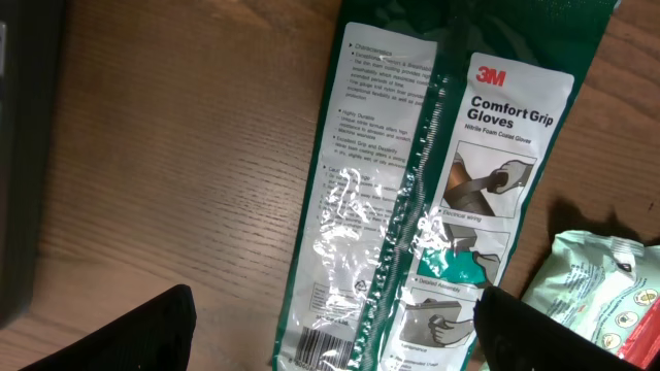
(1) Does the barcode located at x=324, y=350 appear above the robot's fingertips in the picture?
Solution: no
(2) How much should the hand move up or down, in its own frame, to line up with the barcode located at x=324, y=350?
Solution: down 13.0 centimeters
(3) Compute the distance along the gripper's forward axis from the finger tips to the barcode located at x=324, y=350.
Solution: 8.4 centimeters
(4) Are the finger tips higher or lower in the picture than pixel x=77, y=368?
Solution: higher
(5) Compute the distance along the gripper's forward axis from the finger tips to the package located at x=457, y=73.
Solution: 11.6 centimeters
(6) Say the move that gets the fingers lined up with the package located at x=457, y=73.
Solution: right 6.7 centimeters, up 4.8 centimeters
